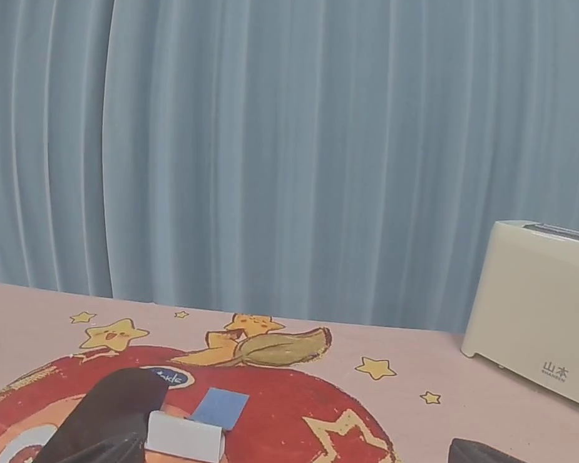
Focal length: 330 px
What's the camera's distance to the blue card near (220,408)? 0.240 metres
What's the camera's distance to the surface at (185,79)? 0.881 metres
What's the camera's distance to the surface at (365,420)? 0.231 metres
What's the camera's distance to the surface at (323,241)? 0.895 metres
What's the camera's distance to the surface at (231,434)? 0.212 metres
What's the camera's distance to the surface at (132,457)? 0.075 metres
